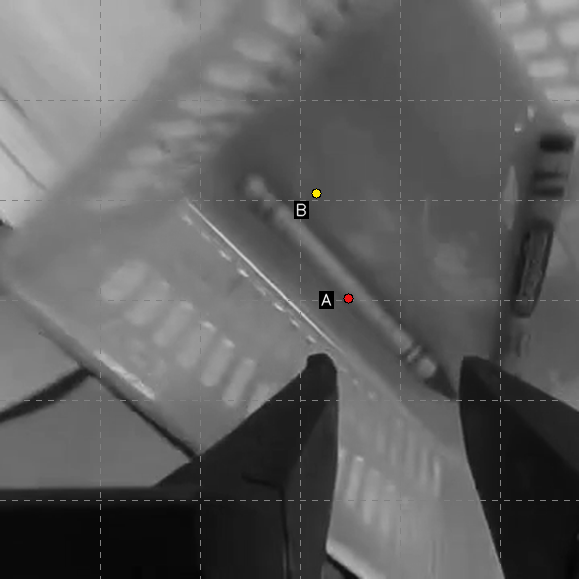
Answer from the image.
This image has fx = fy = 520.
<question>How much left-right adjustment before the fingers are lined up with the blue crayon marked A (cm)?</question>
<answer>left: 1.3</answer>
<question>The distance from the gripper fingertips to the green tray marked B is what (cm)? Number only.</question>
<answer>6.0</answer>
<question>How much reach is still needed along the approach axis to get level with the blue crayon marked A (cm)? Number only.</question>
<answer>4.9</answer>
